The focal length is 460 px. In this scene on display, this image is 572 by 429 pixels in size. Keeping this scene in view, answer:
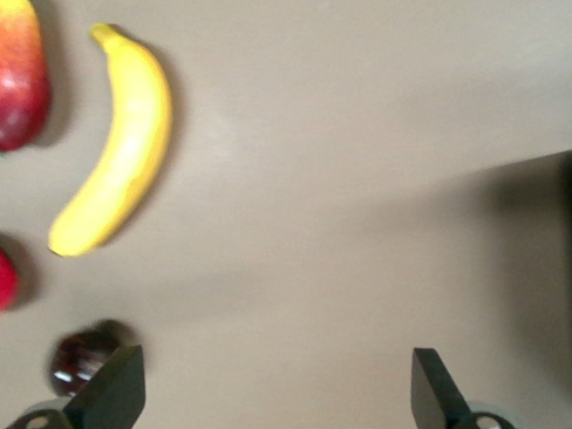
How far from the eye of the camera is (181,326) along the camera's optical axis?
1.337 feet

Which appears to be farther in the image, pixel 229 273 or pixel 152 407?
pixel 152 407

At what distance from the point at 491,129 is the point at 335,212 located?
0.133 metres

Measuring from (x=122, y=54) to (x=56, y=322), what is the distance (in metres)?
0.252

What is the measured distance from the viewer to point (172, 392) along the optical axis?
1.387ft

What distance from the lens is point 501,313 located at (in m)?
0.358

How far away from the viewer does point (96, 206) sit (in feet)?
1.172

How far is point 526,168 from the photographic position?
33.1 cm

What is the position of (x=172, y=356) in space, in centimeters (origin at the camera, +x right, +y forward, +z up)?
(-10.1, 41.5, -12.7)

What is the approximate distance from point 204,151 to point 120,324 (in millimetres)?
177

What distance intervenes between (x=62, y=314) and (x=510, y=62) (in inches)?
17.00

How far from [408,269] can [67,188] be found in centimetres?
29.7

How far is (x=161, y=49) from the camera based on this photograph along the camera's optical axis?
35.9 cm

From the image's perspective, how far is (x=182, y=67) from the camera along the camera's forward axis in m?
0.359

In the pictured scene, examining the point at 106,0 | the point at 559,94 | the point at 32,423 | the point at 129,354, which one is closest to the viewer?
the point at 32,423

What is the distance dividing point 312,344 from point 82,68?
0.298m

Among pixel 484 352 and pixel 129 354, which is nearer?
pixel 129 354

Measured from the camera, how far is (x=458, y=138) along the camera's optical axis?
335mm

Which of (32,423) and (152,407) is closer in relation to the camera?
(32,423)

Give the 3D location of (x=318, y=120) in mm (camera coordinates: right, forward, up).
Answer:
(25, 350, 73)

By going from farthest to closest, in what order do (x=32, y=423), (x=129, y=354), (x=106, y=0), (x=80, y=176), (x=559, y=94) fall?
(x=80, y=176) > (x=106, y=0) > (x=559, y=94) > (x=129, y=354) > (x=32, y=423)

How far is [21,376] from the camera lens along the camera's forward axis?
0.446m

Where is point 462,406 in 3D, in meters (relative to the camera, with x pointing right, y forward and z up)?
(0.046, 0.117, -0.050)
